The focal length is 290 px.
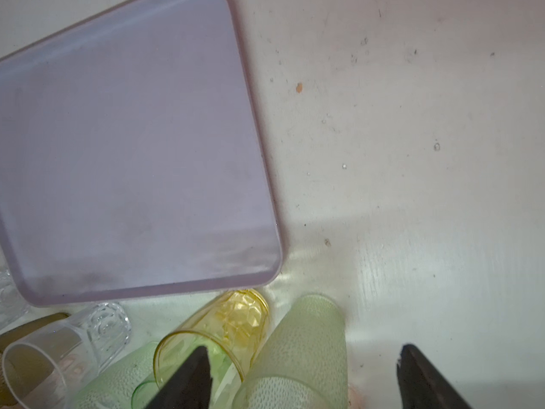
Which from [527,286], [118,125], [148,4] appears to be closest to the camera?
[527,286]

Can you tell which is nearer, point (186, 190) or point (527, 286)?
point (527, 286)

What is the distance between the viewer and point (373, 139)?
238 mm

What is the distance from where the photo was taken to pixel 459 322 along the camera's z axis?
0.813 feet

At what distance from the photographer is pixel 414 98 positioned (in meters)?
0.22

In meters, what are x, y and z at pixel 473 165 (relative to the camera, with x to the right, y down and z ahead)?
(0.163, -0.029, 0.217)

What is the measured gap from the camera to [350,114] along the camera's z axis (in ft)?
0.79

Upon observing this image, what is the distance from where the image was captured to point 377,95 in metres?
0.23

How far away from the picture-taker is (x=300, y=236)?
280 millimetres

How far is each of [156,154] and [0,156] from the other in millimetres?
224

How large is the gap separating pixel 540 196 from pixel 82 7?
1.473ft

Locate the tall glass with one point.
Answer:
(297,369)

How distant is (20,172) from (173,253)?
0.22m

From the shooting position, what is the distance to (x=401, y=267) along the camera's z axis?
10.01 inches

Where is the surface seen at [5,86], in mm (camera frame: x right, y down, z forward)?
(-301, -127, 356)

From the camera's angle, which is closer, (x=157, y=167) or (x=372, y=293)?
(x=372, y=293)

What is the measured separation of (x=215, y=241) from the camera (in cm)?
31.0

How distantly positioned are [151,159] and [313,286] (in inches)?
8.14
